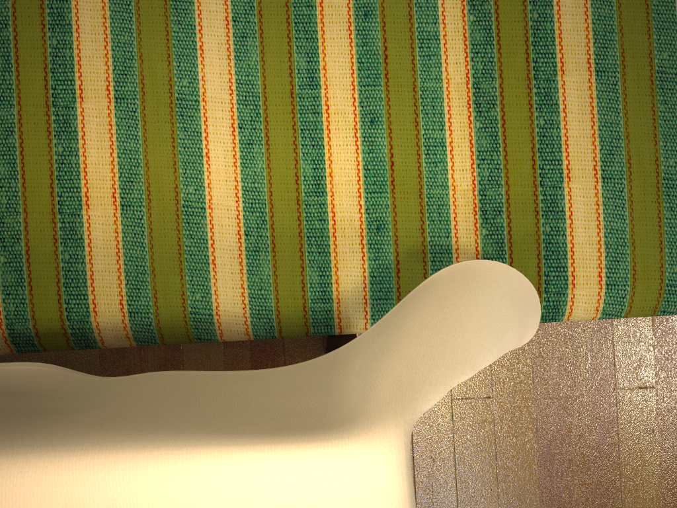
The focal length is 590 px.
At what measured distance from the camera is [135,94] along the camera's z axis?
924 mm

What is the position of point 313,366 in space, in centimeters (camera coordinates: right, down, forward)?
(-3, 14, 74)

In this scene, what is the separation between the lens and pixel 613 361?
127cm

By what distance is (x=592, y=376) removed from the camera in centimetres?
127

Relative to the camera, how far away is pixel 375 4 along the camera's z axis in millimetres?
927

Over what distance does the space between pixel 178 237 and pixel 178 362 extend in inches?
17.5

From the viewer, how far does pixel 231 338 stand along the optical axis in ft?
3.14

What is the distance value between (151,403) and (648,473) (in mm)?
1131

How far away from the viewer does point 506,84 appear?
0.93 metres

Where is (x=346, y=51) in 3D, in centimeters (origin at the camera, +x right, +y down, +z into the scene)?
(1, -32, 93)

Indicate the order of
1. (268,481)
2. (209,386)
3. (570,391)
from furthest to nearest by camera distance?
(570,391) → (209,386) → (268,481)

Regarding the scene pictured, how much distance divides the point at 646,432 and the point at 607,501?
0.56 feet

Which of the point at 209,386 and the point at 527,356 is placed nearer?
the point at 209,386

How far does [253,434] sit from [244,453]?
2 centimetres

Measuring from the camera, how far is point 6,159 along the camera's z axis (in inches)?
36.3

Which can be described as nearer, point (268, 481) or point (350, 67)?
point (268, 481)

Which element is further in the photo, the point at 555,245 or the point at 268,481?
the point at 555,245

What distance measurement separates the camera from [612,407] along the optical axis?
1273 mm

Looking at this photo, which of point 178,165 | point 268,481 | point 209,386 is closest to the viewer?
point 268,481

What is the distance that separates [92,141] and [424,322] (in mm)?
606

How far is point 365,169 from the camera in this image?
3.04ft

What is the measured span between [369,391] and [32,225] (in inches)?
25.3

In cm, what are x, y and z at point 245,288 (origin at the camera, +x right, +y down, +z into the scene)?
(-15, 5, 93)
